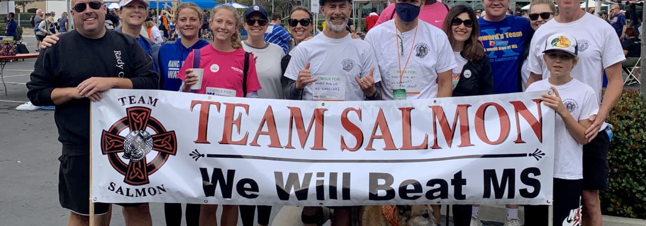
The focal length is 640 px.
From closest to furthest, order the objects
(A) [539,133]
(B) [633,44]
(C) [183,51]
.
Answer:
(A) [539,133] < (C) [183,51] < (B) [633,44]

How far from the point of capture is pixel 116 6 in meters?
25.4

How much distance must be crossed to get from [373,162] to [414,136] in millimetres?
311

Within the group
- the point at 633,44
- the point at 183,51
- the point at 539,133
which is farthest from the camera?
the point at 633,44

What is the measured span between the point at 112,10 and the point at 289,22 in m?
16.0

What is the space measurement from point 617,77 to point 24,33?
51.9 metres

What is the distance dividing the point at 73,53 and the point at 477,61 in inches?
109

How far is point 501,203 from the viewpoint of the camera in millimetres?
4027

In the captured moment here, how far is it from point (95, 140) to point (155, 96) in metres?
0.46

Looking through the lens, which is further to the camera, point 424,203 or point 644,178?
point 644,178

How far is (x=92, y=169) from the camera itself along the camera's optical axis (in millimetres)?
4031

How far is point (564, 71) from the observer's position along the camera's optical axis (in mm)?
3973

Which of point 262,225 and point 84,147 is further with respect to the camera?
point 262,225

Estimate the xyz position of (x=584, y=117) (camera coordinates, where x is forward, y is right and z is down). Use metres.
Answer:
(3.96, 1.62, 0.03)

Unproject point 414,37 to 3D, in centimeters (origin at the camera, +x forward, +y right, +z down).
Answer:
(434, 62, -51)

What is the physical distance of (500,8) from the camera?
16.2 feet

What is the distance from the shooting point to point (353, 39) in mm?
4340

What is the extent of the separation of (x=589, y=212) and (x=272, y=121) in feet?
7.24

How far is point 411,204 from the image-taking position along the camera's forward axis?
419 cm

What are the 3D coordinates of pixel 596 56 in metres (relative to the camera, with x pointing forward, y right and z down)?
(4.18, 1.79, -0.37)

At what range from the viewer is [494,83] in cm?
501

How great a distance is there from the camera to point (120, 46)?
13.4ft
